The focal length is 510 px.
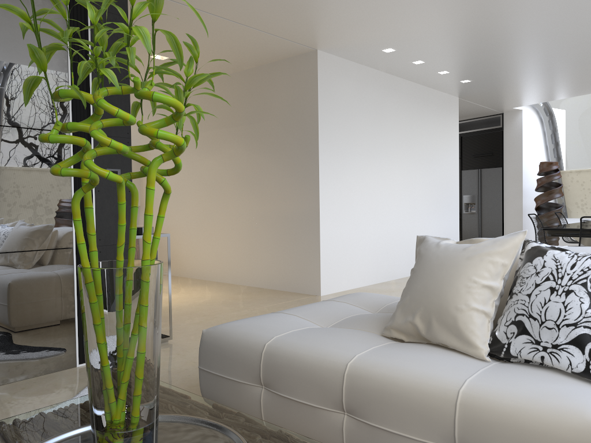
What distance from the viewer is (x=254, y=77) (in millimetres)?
6707

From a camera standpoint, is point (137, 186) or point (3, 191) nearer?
point (3, 191)

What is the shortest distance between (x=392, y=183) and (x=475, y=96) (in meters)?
2.79

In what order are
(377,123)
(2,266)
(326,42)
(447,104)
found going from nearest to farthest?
(2,266) < (326,42) < (377,123) < (447,104)

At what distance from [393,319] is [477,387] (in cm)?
63

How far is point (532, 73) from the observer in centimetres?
726

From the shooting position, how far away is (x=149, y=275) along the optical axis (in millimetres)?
1216

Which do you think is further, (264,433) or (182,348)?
(182,348)

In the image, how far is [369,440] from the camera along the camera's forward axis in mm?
1907

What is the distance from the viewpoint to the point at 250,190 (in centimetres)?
683

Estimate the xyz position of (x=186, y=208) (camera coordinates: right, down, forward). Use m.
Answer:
(-1.66, -0.20, 7.80)

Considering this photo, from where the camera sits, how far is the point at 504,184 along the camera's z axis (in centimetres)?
1046

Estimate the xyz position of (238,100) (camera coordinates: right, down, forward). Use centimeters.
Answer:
(-77, -164, 693)

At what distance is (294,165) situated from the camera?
6.29 m

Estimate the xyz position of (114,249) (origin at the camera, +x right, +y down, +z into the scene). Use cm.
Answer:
(-130, 20, 368)

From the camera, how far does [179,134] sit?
786 centimetres

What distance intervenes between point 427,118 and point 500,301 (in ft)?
20.8

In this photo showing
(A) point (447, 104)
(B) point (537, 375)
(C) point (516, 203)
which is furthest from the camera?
(C) point (516, 203)

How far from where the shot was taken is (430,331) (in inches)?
83.6

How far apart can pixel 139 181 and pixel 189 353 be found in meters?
5.45

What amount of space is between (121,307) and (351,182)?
5488mm

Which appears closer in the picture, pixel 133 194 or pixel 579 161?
pixel 133 194

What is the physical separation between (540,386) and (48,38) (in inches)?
133
